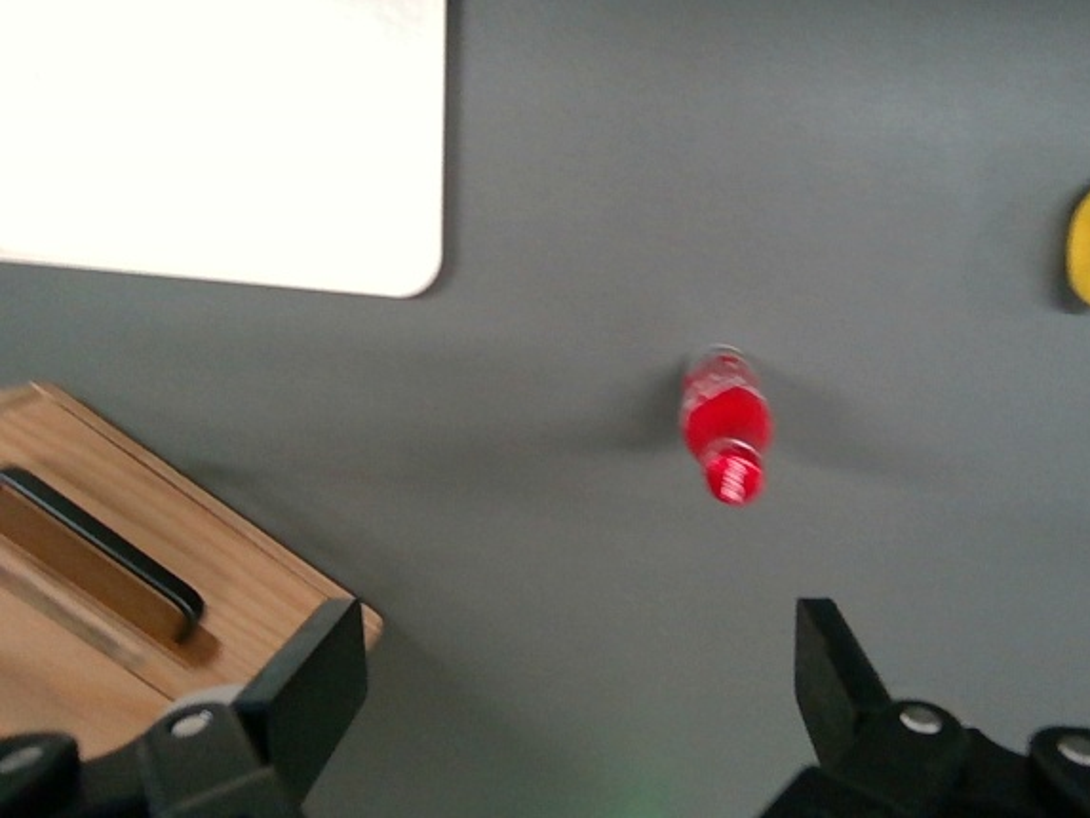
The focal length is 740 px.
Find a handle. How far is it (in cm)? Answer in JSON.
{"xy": [48, 527], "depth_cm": 48.5}
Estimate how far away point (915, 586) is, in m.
0.566
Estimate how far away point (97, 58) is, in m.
0.519
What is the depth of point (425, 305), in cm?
54.5
